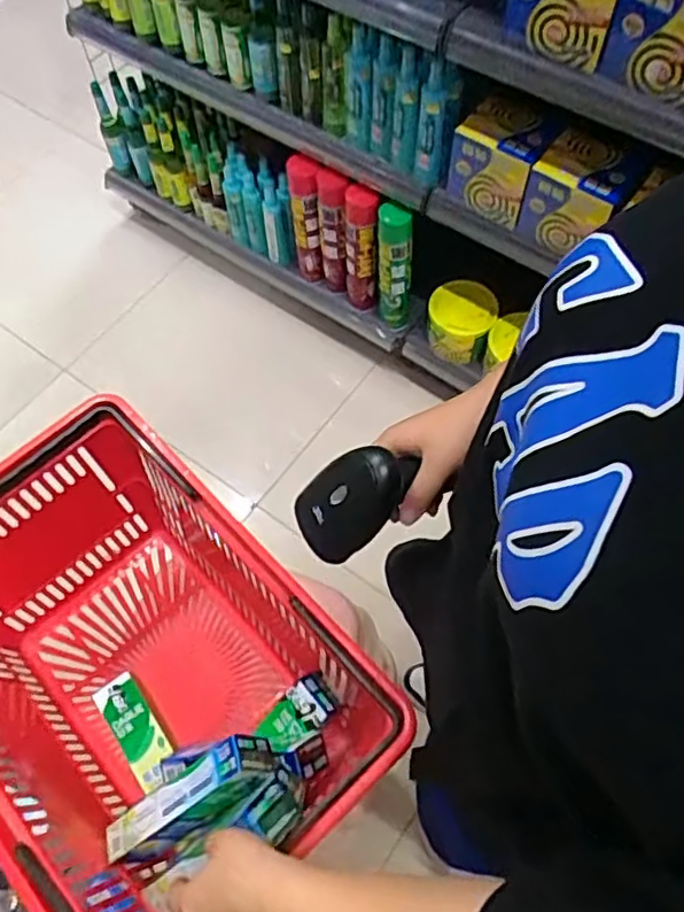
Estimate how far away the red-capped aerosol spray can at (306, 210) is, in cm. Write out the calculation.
Endpoints: (302, 155), (306, 280)
Physical size ≈ 25.3 cm
Size in the image = √((306 - 302)² + (280 - 155)²) = 125 px
Focal length ≈ 690 px
Depth = focal length × physical size / size in the image = 690 × 25.3 / 125 = 139.7 cm
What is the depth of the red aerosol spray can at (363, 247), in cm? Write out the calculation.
Endpoints: (363, 185), (358, 309)
Physical size ≈ 24.4 cm
Size in the image = √((363 - 358)² + (309 - 185)²) = 124 px
Depth = focal length × physical size / size in the image = 690 × 24.4 / 124 = 135.8 cm
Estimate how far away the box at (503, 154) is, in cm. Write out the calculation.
Endpoints: (522, 99), (470, 210)
Physical size ≈ 19.2 cm
Size in the image = √((522 - 470)² + (210 - 99)²) = 123 px
Depth = focal length × physical size / size in the image = 690 × 19.2 / 123 = 107.7 cm
